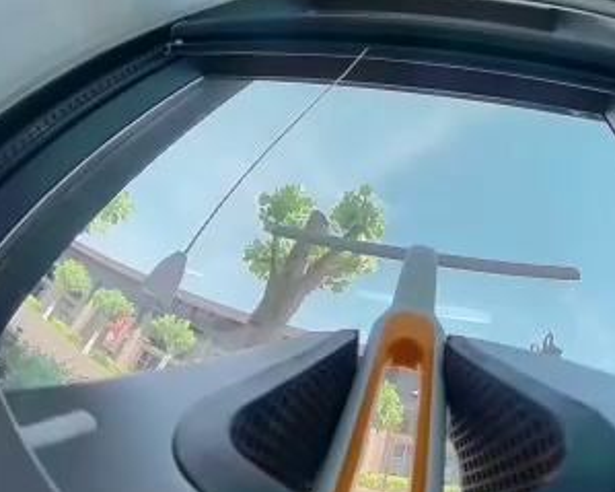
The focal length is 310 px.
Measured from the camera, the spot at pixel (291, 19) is 0.437 m away.
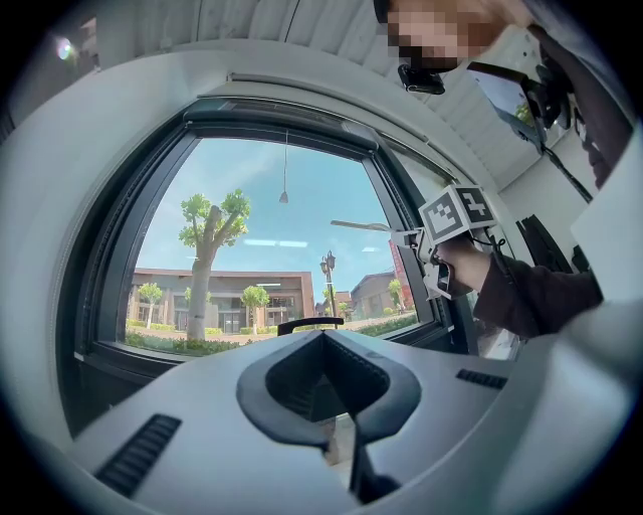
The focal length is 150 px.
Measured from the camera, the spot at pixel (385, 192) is 0.543 m away.
